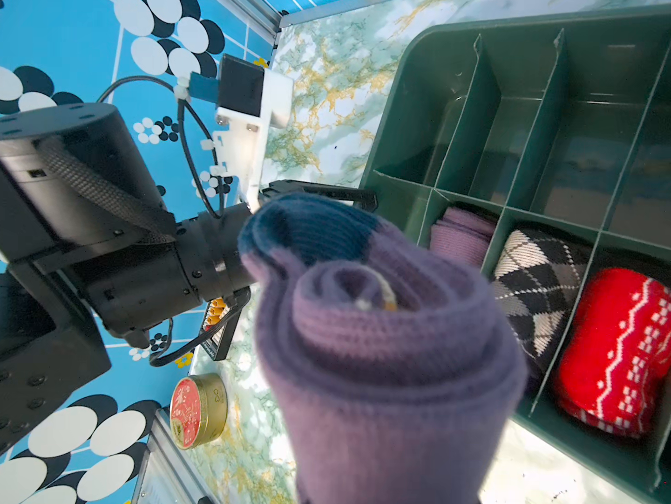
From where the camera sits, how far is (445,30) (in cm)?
24.1

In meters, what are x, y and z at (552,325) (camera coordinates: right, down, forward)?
(0.140, 0.045, 0.183)

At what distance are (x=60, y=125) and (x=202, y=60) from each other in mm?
500

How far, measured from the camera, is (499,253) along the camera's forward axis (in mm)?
216

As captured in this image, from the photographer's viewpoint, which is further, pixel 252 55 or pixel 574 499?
pixel 252 55

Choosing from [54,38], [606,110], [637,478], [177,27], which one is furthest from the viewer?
[177,27]

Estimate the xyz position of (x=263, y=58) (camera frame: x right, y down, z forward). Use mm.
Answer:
(-134, -354, 644)

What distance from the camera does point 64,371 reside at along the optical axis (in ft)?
0.63

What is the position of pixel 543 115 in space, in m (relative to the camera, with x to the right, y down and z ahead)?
(0.152, -0.094, 0.208)

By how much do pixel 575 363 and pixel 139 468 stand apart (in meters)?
0.80

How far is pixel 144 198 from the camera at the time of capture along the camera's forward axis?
0.20m

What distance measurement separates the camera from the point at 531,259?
0.639 ft

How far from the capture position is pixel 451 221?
0.791ft

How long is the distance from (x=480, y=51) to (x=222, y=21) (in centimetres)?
52.1

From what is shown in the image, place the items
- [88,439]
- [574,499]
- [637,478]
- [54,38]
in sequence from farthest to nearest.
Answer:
[88,439]
[54,38]
[637,478]
[574,499]

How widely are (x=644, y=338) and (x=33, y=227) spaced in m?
0.32

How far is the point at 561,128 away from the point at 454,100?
0.11 meters

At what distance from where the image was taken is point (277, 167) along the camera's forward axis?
519mm

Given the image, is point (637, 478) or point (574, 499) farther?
point (637, 478)

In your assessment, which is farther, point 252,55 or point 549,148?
point 252,55

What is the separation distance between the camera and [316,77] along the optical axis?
0.48m

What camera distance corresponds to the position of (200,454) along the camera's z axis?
3.07 inches

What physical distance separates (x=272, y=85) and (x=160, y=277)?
13.8 centimetres
